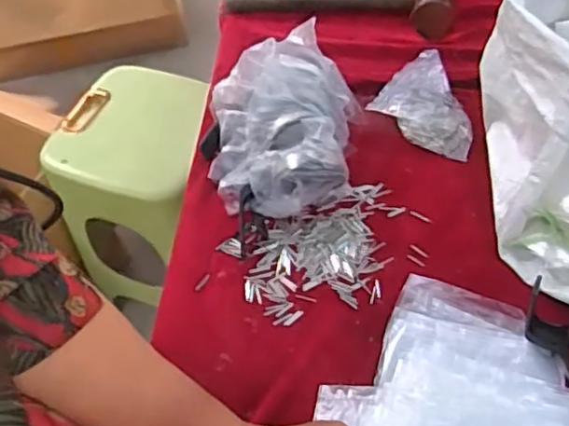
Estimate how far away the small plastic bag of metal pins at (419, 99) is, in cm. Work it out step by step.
Edge pixels: (384, 85), (467, 159)
Actual size ≈ 12.4 cm
Apparent size = √((467 − 384)² + (159 − 85)²) = 111 px
Focal length ≈ 630 px
Distance = focal length × actual size / apparent size = 630 × 12.4 / 111 = 70.4 cm
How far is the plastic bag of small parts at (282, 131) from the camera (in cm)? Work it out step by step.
Edge pixels: (298, 26), (297, 215)
Actual size ≈ 19.2 cm
Apparent size = √((298 − 297)² + (215 − 26)²) = 189 px
Distance = focal length × actual size / apparent size = 630 × 19.2 / 189 = 64.0 cm
